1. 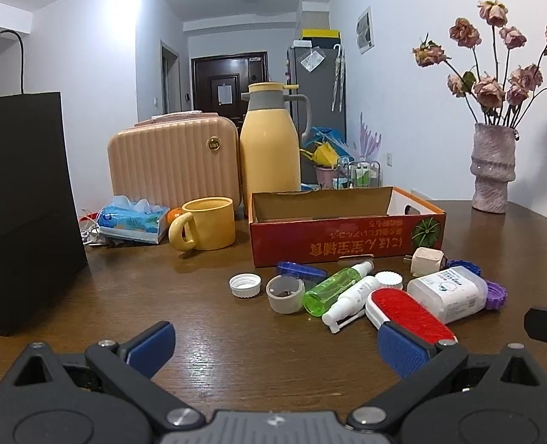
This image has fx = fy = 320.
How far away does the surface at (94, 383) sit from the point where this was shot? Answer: Seen from the camera, the surface at (94, 383) lies at a depth of 7.9 centimetres.
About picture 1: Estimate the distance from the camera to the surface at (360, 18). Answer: Relative to the camera, the surface at (360, 18) sits at a depth of 219.6 centimetres.
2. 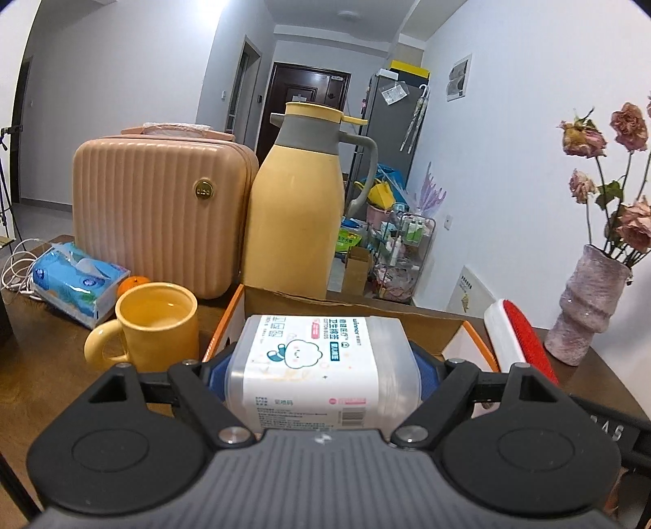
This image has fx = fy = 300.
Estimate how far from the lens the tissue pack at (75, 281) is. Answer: From the viewpoint of this photo, the tissue pack at (75, 281) is 30.0 centimetres away.
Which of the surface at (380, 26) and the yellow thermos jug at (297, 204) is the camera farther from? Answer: Ranking the surface at (380, 26) and the yellow thermos jug at (297, 204) by depth, the farther comes out as the surface at (380, 26).
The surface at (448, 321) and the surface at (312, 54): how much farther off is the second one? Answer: Relative to the surface at (448, 321), the surface at (312, 54) is further back by 326.1 centimetres.
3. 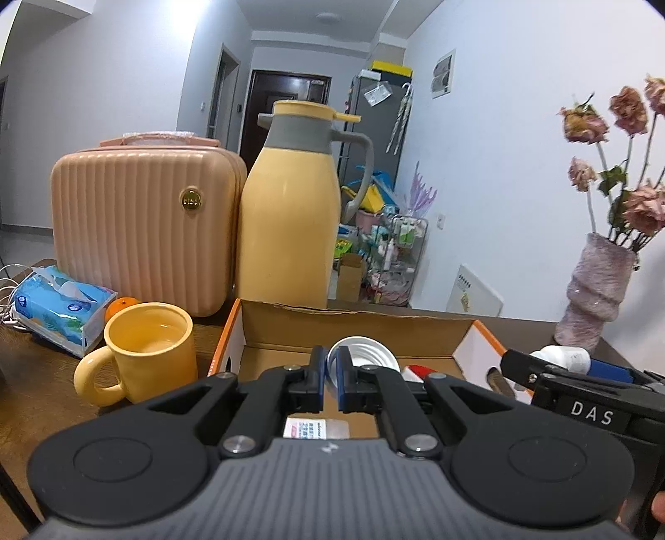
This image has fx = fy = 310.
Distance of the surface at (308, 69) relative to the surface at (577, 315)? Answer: The Euclidean distance from the surface at (577, 315) to the surface at (308, 69) measures 457.7 centimetres.
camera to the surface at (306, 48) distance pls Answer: The surface at (306, 48) appears at a camera distance of 360.6 centimetres.
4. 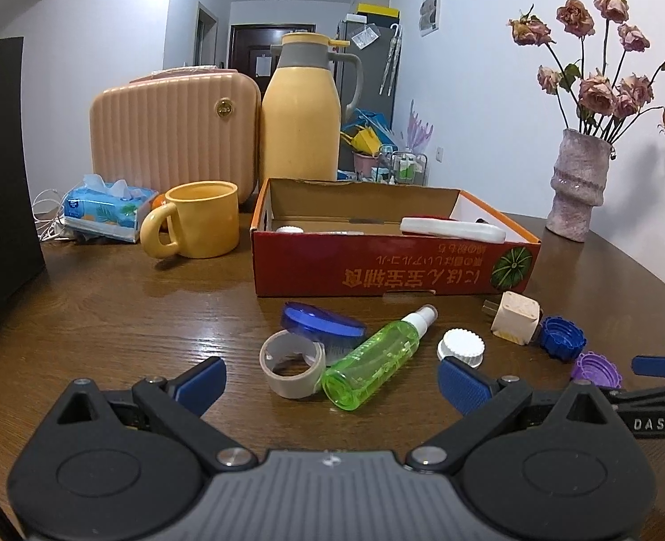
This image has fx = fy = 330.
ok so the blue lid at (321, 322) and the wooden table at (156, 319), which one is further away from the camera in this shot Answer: Given the blue lid at (321, 322) and the wooden table at (156, 319), the farther one from the lens is the wooden table.
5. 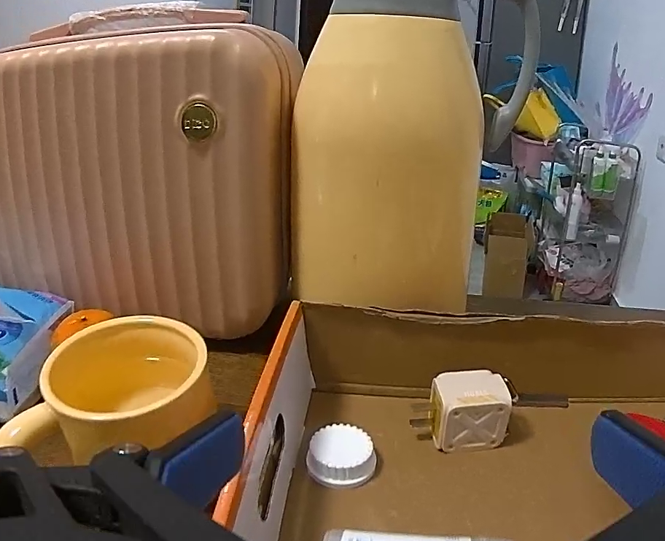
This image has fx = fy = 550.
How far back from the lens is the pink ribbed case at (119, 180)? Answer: The depth of the pink ribbed case at (119, 180) is 36.3 centimetres.
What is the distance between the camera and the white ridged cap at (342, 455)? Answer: The depth of the white ridged cap at (342, 455) is 29.4 centimetres.
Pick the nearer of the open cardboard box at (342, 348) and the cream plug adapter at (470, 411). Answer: Of the open cardboard box at (342, 348) and the cream plug adapter at (470, 411), nearest the camera position is the cream plug adapter.
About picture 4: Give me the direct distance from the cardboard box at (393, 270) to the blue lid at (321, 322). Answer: The vector from the cardboard box at (393, 270) to the blue lid at (321, 322) has a length of 12.4 centimetres.
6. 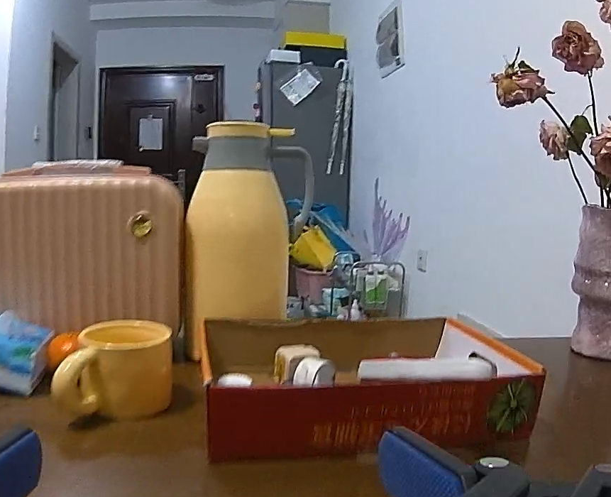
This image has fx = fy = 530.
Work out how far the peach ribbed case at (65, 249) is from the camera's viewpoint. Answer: In camera coordinates, the peach ribbed case at (65, 249) has a depth of 60.2 centimetres.
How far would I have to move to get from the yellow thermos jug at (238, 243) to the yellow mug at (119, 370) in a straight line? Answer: The 3D distance between the yellow thermos jug at (238, 243) and the yellow mug at (119, 370) comes to 23.9 centimetres.
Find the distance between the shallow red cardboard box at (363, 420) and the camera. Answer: The camera sees the shallow red cardboard box at (363, 420) at a depth of 43.0 centimetres.
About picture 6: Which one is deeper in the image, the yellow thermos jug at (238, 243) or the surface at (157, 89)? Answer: Out of the surface at (157, 89) and the yellow thermos jug at (238, 243), the one further from the camera is the surface at (157, 89).
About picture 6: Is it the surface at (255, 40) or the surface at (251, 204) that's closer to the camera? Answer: When the surface at (255, 40) and the surface at (251, 204) are compared by distance to the camera, the closer is the surface at (251, 204).
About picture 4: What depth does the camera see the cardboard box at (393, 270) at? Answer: The z-distance from the camera to the cardboard box at (393, 270) is 32.6 centimetres.
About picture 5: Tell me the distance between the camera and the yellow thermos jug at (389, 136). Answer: The camera depth at the yellow thermos jug at (389, 136) is 33.6 centimetres.
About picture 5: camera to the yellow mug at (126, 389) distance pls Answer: The yellow mug at (126, 389) is at a depth of 31.3 centimetres.
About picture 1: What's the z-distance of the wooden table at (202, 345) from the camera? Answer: The wooden table at (202, 345) has a depth from the camera of 31.0 centimetres.
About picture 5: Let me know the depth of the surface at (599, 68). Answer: The photo places the surface at (599, 68) at a depth of 218.6 centimetres.
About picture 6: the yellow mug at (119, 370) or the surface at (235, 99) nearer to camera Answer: In the comparison between the yellow mug at (119, 370) and the surface at (235, 99), the closer to the camera is the yellow mug at (119, 370).
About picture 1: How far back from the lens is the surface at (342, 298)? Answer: Looking through the camera, the surface at (342, 298) is about 34.0 centimetres away.
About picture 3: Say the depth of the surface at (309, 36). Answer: In camera coordinates, the surface at (309, 36) has a depth of 338.5 centimetres.
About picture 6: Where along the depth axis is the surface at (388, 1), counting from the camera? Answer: The surface at (388, 1) sits 246.3 centimetres from the camera.
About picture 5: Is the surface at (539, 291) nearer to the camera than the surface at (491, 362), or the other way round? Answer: Of the surface at (491, 362) and the surface at (539, 291), the one in front from the camera's view is the surface at (491, 362).
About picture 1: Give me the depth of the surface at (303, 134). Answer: From the lens, the surface at (303, 134) is about 72.3 centimetres away.
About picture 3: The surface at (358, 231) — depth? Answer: The camera depth at the surface at (358, 231) is 279.8 centimetres.
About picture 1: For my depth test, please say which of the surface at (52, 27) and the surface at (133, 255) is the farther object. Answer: Ranking the surface at (52, 27) and the surface at (133, 255) by depth, the farther comes out as the surface at (52, 27).
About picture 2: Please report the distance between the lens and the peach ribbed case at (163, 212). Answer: Looking through the camera, the peach ribbed case at (163, 212) is about 37.4 centimetres away.
